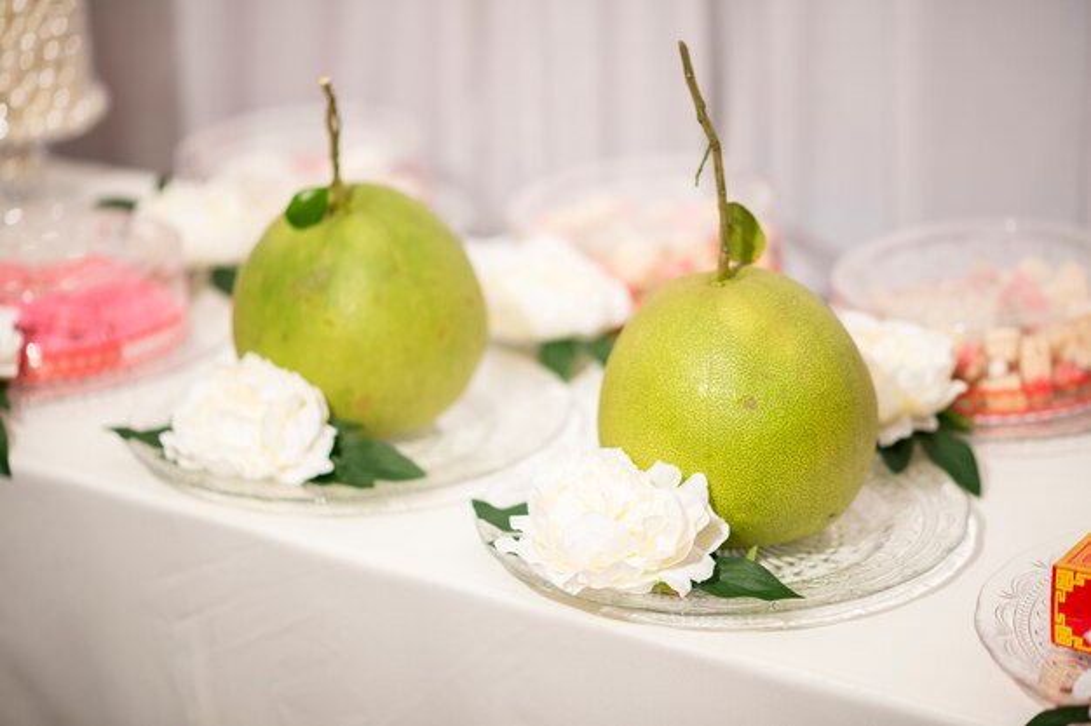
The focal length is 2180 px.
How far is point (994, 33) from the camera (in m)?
1.894
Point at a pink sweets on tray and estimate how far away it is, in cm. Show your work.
Pixel: (642, 216)
Edge pixels: (509, 209), (774, 223)
Apparent span = √((774 − 509)² + (223 − 209)²) = 265 px
True span ≈ 21.3 cm
Depth = focal length × true span / apparent span = 2180 × 21.3 / 265 = 175.2 cm
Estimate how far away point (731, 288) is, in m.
1.193
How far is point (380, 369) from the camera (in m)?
1.340
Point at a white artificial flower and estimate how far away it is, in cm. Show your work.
Pixel: (617, 526)
Edge pixels: (511, 523), (727, 530)
Apparent span = √((727 − 511)² + (530 − 523)²) = 216 px
True span ≈ 11.6 cm
Depth = focal length × true span / apparent span = 2180 × 11.6 / 216 = 117.1 cm
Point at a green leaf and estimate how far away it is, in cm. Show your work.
Pixel: (366, 460)
Edge pixels: (330, 453), (424, 472)
Apparent span = √((424 − 330)² + (472 − 453)²) = 96 px
True span ≈ 5.9 cm
Depth = focal length × true span / apparent span = 2180 × 5.9 / 96 = 134.0 cm
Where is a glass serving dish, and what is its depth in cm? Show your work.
Pixel: (819, 564)
Edge pixels: (530, 585), (976, 530)
Apparent span = √((976 − 530)² + (585 − 530)²) = 449 px
True span ≈ 25.3 cm
Depth = focal length × true span / apparent span = 2180 × 25.3 / 449 = 122.8 cm
